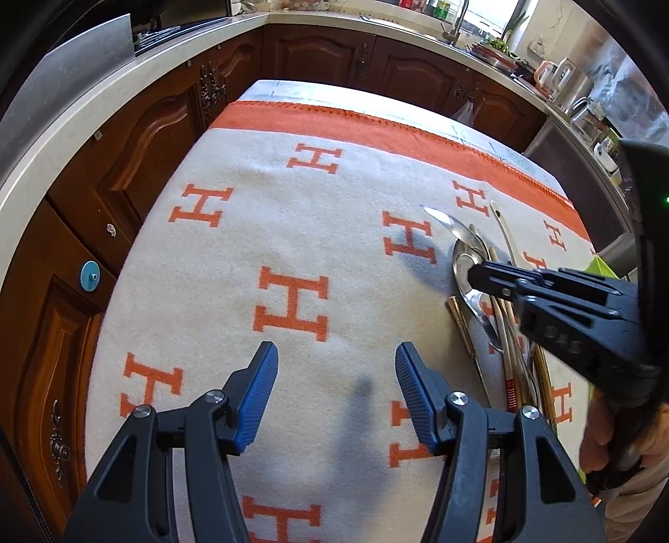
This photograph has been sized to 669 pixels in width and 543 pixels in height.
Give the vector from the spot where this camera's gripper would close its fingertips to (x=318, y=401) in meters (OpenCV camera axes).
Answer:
(-0.008, 0.034, 0.008)

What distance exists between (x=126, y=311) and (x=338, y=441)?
0.17 meters

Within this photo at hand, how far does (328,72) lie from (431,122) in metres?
0.57

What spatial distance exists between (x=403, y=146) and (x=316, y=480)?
33.0 centimetres

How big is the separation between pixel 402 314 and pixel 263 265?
0.330 feet

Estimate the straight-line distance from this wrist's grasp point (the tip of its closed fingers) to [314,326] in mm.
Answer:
31

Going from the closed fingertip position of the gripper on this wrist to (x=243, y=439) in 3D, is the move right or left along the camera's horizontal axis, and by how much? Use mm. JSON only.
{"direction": "left", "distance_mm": 29}

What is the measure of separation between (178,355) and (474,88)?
107.7 cm

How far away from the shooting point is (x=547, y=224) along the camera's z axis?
275 mm

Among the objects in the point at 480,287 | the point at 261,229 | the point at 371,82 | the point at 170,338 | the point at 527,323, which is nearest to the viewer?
the point at 527,323

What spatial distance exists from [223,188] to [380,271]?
0.482 feet

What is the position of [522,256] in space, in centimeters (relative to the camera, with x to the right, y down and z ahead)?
(21.0, -3.0, 22.7)

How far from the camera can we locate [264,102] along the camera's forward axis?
0.27 meters

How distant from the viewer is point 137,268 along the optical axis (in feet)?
0.50

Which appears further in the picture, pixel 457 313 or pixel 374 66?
pixel 374 66

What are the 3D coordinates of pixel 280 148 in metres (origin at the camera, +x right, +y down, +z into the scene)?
(-0.053, -0.136, 0.229)

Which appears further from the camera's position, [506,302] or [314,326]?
[506,302]

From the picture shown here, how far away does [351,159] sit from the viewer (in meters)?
0.24

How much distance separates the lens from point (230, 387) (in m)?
0.09

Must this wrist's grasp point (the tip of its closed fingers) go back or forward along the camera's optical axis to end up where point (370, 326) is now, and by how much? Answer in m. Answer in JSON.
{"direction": "forward", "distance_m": 0.034}

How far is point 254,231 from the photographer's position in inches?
7.12

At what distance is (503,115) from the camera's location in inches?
26.89

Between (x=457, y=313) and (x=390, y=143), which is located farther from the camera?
(x=390, y=143)

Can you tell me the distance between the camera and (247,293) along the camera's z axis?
0.524 ft

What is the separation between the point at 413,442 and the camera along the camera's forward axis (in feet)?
0.44

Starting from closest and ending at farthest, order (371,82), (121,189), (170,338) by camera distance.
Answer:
(170,338) → (121,189) → (371,82)

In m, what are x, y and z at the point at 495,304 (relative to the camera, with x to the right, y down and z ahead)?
(0.138, 0.018, 0.187)
